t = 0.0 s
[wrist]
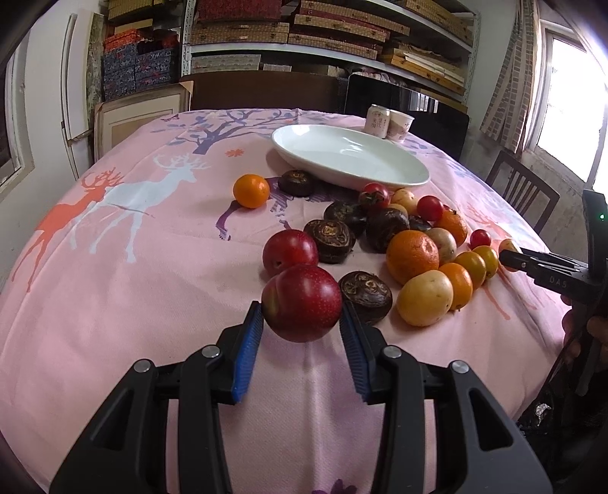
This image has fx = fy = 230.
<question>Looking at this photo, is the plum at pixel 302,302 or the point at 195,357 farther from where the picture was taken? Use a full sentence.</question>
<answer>Of the plum at pixel 302,302 and the point at 195,357, the more remote from the camera is the plum at pixel 302,302.</answer>
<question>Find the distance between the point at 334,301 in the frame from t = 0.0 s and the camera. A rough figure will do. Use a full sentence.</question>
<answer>In camera coordinates, the point at 334,301 in the frame from t = 0.0 s has a depth of 11 cm.</answer>
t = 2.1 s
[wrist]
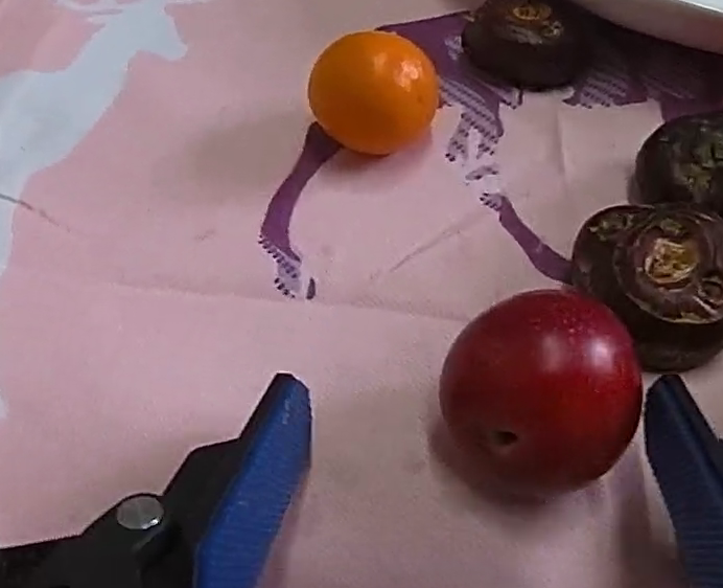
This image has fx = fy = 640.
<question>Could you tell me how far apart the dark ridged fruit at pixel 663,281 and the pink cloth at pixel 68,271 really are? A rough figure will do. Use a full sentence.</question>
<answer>The vector from the dark ridged fruit at pixel 663,281 to the pink cloth at pixel 68,271 has a length of 15 cm.</answer>
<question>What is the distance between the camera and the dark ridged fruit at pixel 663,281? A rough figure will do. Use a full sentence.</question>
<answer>The dark ridged fruit at pixel 663,281 has a depth from the camera of 13 cm.</answer>
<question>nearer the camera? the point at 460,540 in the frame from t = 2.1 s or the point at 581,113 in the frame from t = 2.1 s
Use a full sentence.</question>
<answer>Looking at the point at 460,540 in the frame from t = 2.1 s and the point at 581,113 in the frame from t = 2.1 s, the camera sits closer to the point at 460,540 in the frame from t = 2.1 s.</answer>
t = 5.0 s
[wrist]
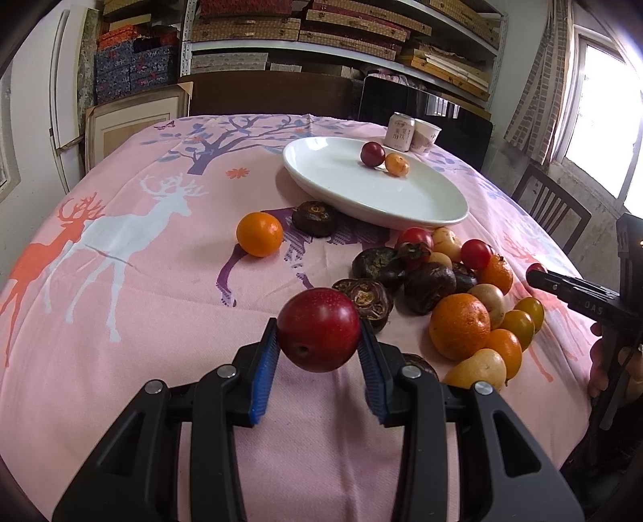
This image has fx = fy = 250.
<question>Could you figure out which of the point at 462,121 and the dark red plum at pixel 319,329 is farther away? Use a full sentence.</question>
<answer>Of the two, the point at 462,121 and the dark red plum at pixel 319,329, the farther is the point at 462,121.</answer>
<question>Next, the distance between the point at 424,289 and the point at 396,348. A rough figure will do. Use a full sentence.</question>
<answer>Measured in 3D, the distance from the point at 424,289 to the point at 396,348 is 9 cm.</answer>
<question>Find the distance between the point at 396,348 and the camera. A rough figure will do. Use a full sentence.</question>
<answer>From the viewpoint of this photo, the point at 396,348 is 9 cm away.</answer>
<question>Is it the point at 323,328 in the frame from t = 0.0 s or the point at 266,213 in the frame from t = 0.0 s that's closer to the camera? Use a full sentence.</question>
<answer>Looking at the point at 323,328 in the frame from t = 0.0 s and the point at 266,213 in the frame from t = 0.0 s, what sits nearer the lens is the point at 323,328 in the frame from t = 0.0 s.</answer>
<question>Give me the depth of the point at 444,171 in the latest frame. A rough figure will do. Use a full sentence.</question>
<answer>The point at 444,171 in the latest frame appears at a camera distance of 47 cm.</answer>
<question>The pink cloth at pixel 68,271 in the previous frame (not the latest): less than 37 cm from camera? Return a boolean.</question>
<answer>True</answer>
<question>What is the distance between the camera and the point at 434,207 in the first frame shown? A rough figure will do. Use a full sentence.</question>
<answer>The point at 434,207 in the first frame shown appears at a camera distance of 22 cm.</answer>
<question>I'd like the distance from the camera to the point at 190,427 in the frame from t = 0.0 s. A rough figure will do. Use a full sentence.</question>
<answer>The estimated depth of the point at 190,427 in the frame from t = 0.0 s from the camera is 4 cm.</answer>
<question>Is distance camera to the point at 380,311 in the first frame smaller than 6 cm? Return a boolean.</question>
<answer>False</answer>
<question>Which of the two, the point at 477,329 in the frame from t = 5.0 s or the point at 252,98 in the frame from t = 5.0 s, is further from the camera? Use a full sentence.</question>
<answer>Between the point at 477,329 in the frame from t = 5.0 s and the point at 252,98 in the frame from t = 5.0 s, the one lying at greater depth is the point at 252,98 in the frame from t = 5.0 s.</answer>
